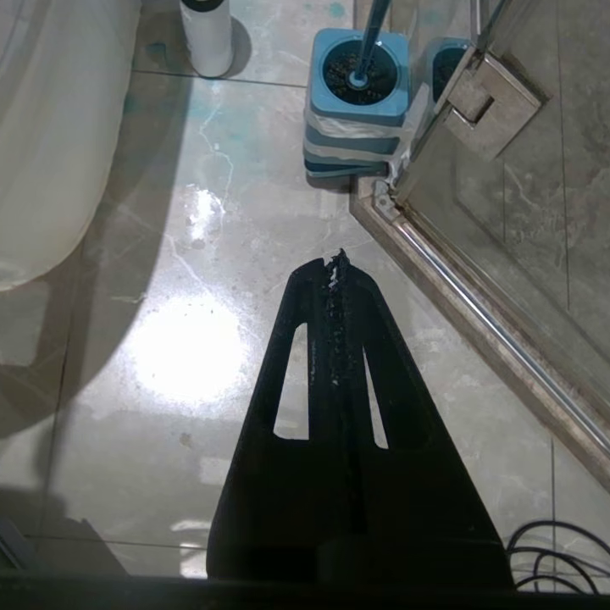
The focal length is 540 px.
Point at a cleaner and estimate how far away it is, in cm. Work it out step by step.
Position in the image: (206, 35)
Opposite edges: (186, 39), (232, 36)
Span in pixels = √((232 - 186)² + (39 - 36)²) = 46 px
Physical span ≈ 5.7 cm
Distance = focal length · physical span / span in pixels = 540 · 5.7 / 46 = 66.9 cm
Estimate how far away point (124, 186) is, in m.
0.686
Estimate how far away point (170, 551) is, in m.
0.582
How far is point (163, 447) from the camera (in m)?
0.610
